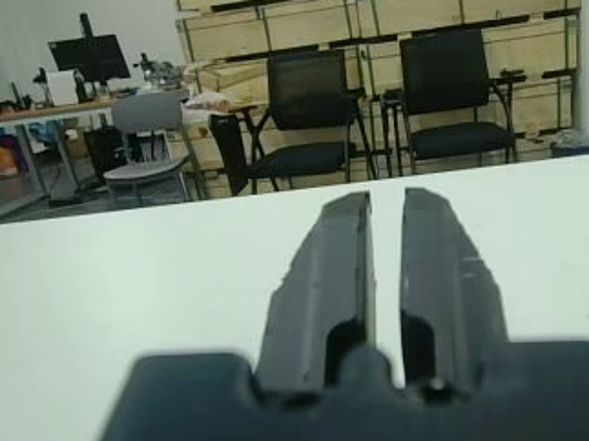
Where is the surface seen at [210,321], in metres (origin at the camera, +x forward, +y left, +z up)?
(0.403, 0.059, -0.073)

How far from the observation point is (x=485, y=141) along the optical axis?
2.465 m

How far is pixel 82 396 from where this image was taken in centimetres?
34.5

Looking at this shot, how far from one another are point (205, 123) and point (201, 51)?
0.625 metres

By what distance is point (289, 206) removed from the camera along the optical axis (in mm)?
651

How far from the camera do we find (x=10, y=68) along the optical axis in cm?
537.9

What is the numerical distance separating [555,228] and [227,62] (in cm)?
322.0

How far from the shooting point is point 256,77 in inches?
132.75

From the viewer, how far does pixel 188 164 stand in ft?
10.868

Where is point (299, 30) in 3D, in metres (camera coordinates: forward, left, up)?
(3.196, -0.036, 1.110)

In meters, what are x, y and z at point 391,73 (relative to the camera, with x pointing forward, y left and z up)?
(2.984, -0.537, 0.822)

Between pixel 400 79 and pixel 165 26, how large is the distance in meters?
2.620

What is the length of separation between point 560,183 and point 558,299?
25.9cm

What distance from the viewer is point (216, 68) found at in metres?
3.478

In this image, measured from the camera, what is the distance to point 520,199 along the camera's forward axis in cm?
52.4

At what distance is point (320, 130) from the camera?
120.78 inches

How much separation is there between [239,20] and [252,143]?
0.852 meters
